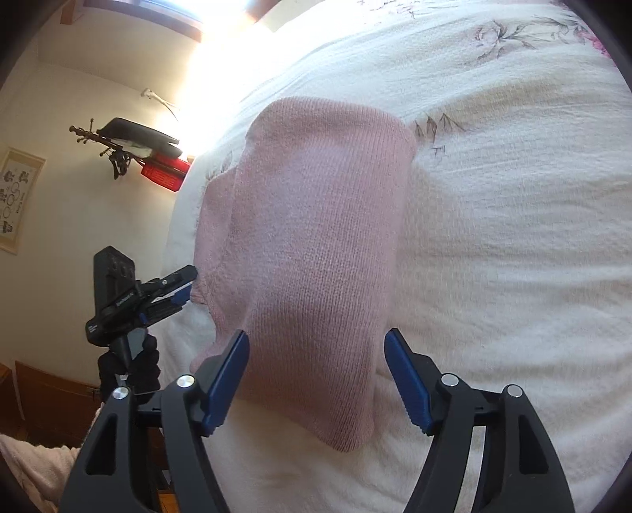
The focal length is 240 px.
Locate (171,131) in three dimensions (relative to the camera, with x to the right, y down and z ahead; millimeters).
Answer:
(-1393, -1313, 1748)

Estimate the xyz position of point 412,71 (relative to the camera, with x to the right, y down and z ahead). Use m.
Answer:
(0.108, -0.223, 0.189)

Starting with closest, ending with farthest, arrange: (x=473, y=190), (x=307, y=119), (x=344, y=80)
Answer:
(x=473, y=190)
(x=307, y=119)
(x=344, y=80)

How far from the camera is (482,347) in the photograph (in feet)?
0.389

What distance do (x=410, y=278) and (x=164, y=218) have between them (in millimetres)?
2275

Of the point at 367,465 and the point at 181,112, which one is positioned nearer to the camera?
the point at 367,465

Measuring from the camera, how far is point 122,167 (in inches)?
54.94

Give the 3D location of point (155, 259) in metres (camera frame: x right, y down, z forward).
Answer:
(-1.456, -0.079, 1.840)

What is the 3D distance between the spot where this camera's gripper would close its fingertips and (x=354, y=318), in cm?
2.2

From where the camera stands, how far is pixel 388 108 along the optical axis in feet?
0.657

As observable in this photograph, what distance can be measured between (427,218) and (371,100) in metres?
0.162

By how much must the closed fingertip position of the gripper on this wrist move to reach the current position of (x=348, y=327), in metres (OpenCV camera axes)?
(0.017, -0.003, 0.004)

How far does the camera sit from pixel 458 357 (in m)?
0.128

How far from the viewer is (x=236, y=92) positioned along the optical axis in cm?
56.2

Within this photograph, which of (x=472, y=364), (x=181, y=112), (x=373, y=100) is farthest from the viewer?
(x=181, y=112)

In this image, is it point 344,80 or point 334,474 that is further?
point 344,80

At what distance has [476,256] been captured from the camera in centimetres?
13.4

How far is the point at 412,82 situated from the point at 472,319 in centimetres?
23.9

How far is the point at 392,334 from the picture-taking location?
0.366 feet

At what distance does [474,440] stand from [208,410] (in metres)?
0.156

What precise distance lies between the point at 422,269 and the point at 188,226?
1.474ft

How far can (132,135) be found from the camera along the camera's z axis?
48.08 inches

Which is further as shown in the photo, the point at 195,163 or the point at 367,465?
the point at 195,163

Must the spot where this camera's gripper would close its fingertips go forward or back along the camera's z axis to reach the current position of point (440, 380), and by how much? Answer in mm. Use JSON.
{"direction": "back", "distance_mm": 54}

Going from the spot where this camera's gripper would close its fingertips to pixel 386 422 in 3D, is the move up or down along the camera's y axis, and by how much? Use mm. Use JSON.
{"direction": "down", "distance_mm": 76}

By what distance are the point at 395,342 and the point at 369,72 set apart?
1.019ft

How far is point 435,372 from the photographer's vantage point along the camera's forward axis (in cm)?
8.3
